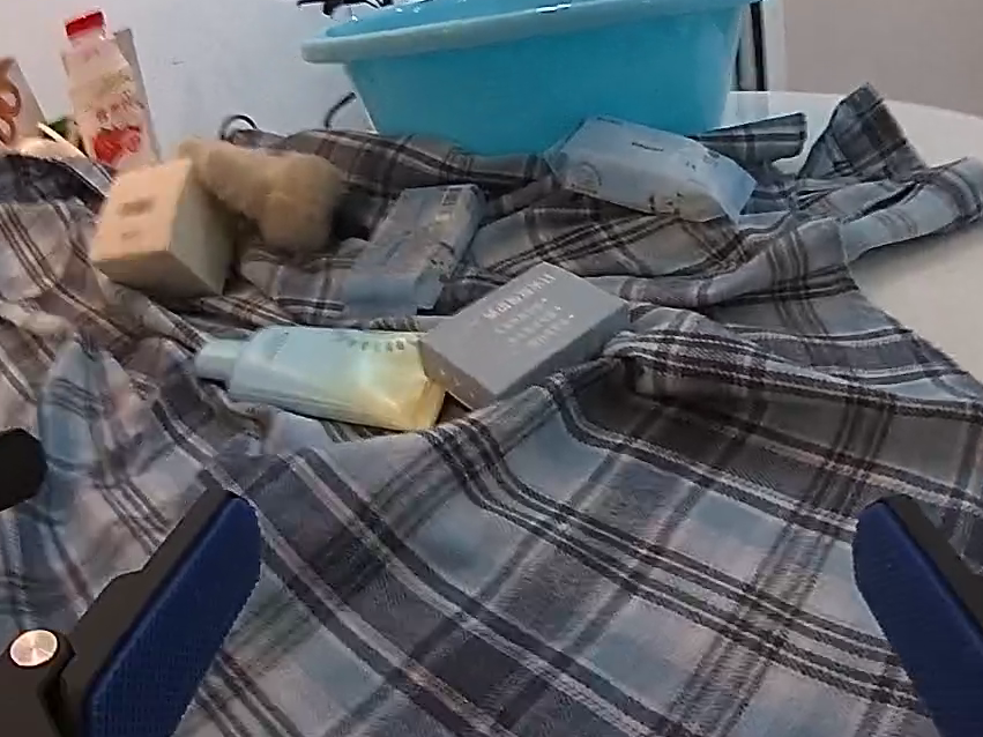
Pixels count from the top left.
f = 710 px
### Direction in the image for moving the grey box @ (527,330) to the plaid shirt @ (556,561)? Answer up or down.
down

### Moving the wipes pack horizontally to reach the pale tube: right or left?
left

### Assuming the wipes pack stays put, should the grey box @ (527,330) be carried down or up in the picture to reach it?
up

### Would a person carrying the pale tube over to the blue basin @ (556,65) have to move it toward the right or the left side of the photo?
right

